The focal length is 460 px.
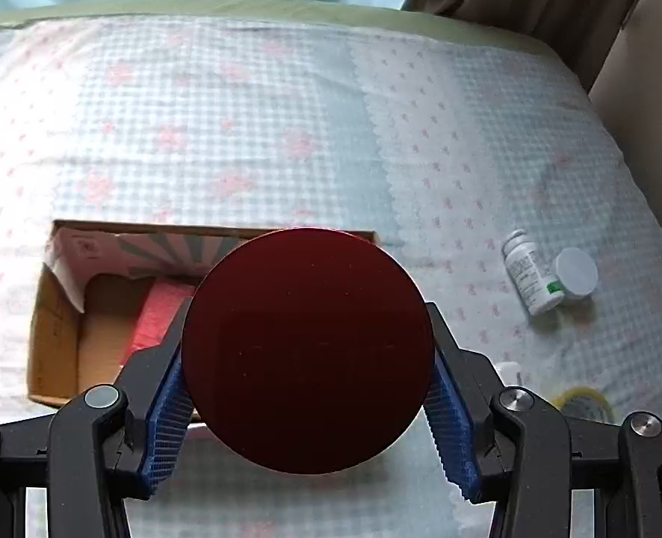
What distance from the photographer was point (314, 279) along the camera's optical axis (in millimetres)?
90

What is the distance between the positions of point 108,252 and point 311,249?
15.21 inches

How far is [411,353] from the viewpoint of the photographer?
8.9cm

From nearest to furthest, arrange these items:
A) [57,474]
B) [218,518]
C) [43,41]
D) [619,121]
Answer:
[57,474]
[218,518]
[43,41]
[619,121]

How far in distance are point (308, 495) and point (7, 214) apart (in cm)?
46.2

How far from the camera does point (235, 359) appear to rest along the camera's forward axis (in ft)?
0.28

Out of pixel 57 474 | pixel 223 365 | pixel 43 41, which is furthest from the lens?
pixel 43 41

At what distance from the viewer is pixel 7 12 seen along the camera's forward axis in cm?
59.2

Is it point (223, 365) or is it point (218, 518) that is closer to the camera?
point (223, 365)

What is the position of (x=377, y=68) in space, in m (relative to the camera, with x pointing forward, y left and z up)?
(0.677, -0.077, 0.314)

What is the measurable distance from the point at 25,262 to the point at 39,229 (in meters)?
0.04

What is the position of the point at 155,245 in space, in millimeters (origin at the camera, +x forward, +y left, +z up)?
(412, 164, 19)

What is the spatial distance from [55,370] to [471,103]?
26.72 inches

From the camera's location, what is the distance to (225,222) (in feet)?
1.69

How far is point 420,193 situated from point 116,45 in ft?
1.68

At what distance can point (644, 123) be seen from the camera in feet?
2.63

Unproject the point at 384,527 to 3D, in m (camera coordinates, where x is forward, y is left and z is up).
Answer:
(0.401, -0.054, -0.257)

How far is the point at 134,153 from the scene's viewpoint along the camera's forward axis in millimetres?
529

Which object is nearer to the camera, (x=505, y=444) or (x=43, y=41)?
(x=505, y=444)

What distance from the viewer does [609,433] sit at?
7.1cm

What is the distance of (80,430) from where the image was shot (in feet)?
0.21

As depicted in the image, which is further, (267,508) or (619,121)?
(619,121)

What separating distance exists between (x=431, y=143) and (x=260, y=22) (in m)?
0.35
